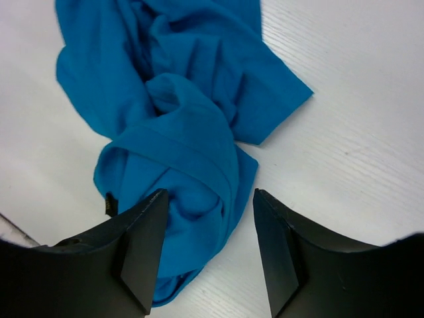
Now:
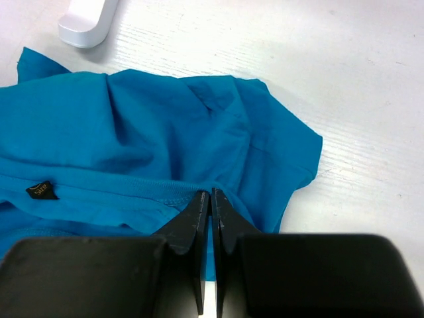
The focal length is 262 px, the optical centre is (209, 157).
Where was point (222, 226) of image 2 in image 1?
on the gripper
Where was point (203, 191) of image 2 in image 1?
moved
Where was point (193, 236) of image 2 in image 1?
on the gripper
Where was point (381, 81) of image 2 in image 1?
out of view
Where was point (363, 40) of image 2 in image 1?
out of view
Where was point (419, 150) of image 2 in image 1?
out of view
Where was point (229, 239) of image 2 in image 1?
on the gripper
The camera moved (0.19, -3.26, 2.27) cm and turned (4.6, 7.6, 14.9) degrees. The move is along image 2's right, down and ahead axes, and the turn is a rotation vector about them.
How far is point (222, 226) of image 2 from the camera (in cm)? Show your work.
In image 1: it moves with the camera, so can't triangulate
Depth ≈ 8.8 cm
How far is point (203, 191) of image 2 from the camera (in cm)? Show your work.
In image 1: it moved, so can't triangulate
Depth ≈ 13.9 cm
